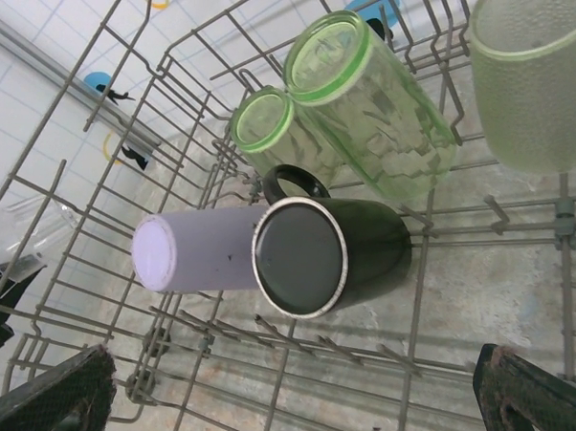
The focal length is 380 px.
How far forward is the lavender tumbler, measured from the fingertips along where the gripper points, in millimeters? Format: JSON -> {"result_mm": 181}
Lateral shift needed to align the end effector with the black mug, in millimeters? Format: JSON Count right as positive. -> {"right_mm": 22}
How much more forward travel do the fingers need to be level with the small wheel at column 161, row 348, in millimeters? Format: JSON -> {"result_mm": 241}
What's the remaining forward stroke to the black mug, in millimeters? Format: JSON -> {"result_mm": 130}
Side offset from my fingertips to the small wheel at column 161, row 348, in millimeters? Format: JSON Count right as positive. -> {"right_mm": -142}
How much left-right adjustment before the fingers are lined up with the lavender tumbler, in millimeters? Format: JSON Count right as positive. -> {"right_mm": -72}
